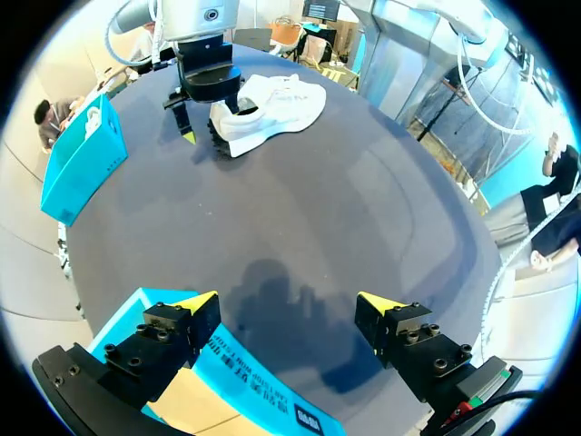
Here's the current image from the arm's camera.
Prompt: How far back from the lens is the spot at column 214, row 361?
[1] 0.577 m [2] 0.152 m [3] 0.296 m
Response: [2]

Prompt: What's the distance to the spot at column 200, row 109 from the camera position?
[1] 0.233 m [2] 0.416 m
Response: [2]

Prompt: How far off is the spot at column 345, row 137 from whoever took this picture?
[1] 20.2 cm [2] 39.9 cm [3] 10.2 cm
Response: [2]

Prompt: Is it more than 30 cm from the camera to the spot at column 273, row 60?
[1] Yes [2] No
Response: [1]

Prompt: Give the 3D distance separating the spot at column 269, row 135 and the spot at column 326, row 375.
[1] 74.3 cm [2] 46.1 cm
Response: [2]

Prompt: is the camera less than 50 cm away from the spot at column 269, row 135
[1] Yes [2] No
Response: [1]

